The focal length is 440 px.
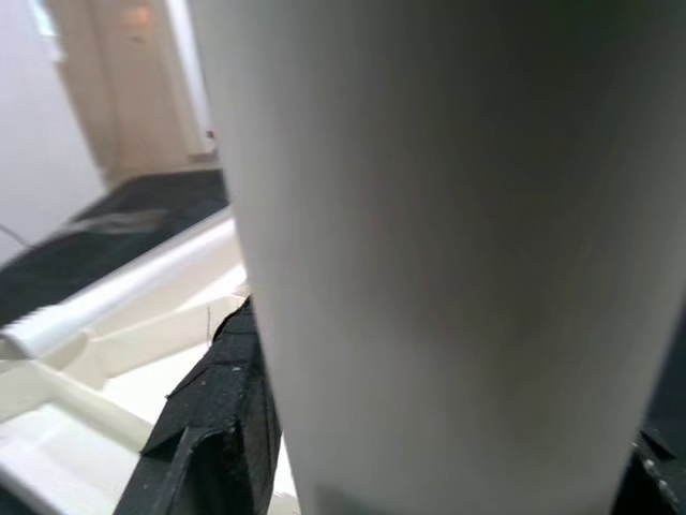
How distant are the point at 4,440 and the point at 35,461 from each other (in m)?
0.03

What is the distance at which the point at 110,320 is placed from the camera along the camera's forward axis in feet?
0.94

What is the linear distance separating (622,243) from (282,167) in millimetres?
36

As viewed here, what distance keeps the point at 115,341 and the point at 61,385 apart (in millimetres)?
41

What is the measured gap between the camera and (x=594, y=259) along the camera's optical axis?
44 mm

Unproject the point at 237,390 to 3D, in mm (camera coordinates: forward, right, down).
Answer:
(65, -16, 21)

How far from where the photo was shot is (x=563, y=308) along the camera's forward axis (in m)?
0.05

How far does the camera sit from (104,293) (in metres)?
0.30

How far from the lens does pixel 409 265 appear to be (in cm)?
4.6

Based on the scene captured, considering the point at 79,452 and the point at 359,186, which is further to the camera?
the point at 79,452

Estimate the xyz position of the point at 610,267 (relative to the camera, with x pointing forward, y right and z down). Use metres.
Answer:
(0.044, 0.028, 0.002)

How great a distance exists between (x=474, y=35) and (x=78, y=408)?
27.0cm

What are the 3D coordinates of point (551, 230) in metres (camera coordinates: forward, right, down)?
(0.042, 0.021, -0.002)

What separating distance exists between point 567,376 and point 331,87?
1.65 inches

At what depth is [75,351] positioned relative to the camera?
263mm

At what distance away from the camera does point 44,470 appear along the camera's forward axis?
20.2 centimetres

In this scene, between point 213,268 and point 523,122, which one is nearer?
point 523,122

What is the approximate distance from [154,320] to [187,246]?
0.283 ft

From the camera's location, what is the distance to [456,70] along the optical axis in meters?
0.04

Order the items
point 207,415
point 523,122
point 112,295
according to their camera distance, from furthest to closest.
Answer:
point 112,295 → point 207,415 → point 523,122

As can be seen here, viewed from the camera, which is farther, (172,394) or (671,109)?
(172,394)

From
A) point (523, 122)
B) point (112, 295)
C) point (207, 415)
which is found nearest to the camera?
point (523, 122)

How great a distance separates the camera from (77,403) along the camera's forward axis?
0.23 meters
